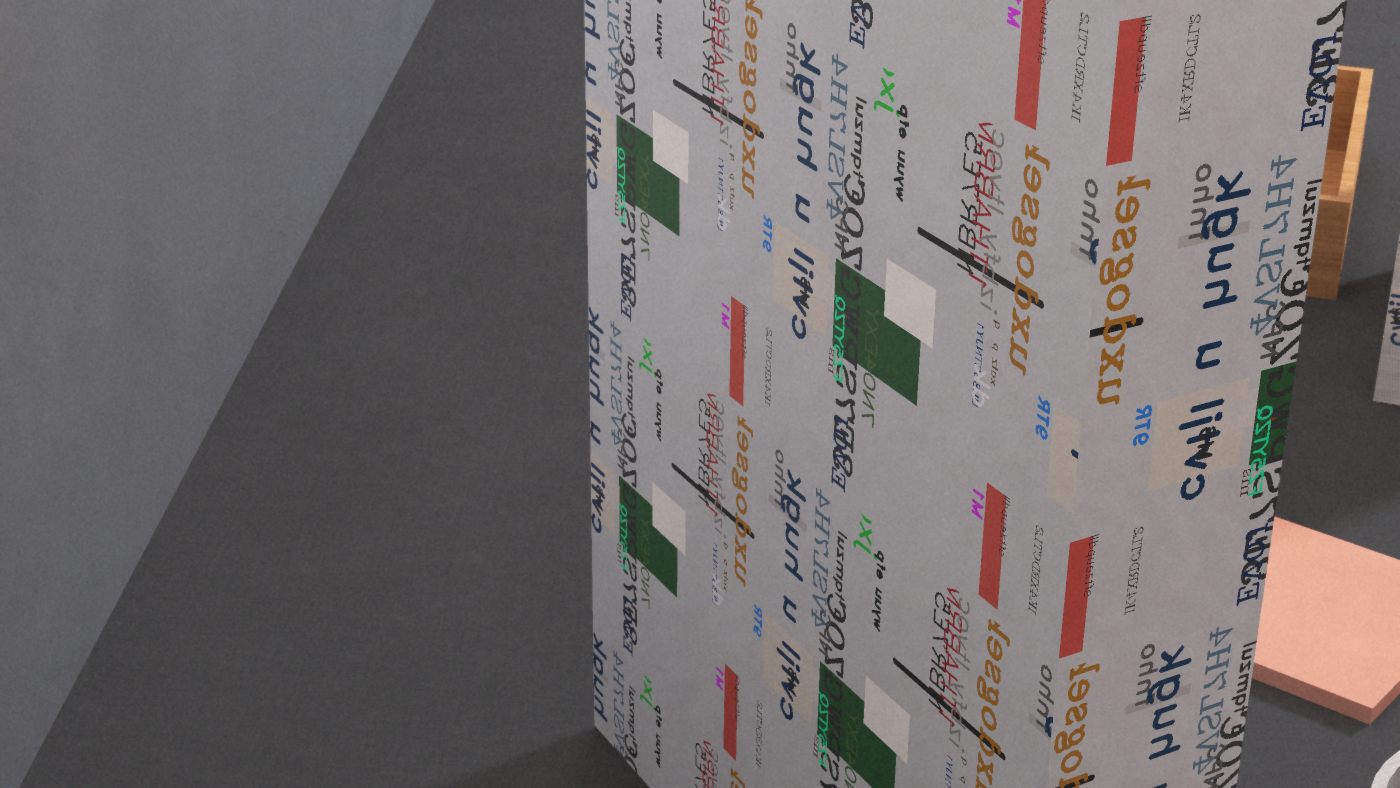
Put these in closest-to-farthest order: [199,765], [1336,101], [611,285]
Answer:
[611,285]
[199,765]
[1336,101]

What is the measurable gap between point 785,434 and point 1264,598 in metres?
0.264

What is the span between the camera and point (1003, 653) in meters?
0.465

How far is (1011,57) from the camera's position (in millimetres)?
419

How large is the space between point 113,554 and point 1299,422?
1.420 feet

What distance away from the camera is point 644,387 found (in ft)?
1.937

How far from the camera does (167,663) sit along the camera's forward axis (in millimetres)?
700

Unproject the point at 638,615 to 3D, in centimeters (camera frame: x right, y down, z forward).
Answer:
(-1.7, 6.1, 62.6)

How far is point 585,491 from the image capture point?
80.0 centimetres

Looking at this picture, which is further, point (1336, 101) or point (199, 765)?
point (1336, 101)

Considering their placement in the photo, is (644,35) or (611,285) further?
(611,285)

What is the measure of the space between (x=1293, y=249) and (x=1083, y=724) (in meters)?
0.104

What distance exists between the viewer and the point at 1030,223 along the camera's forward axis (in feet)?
1.392

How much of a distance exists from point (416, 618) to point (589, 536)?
0.075 metres

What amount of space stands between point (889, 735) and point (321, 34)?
1.942 feet

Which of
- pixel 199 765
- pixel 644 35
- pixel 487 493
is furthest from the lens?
pixel 487 493

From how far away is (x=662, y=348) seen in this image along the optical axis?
22.67 inches

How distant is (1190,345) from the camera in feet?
1.410

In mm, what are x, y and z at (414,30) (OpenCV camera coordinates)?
(-157, -200, 1254)

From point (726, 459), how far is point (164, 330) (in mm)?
292

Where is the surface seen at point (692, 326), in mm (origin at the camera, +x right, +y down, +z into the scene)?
(-2, -17, 558)

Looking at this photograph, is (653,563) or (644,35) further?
(653,563)

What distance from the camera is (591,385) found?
62.0 cm
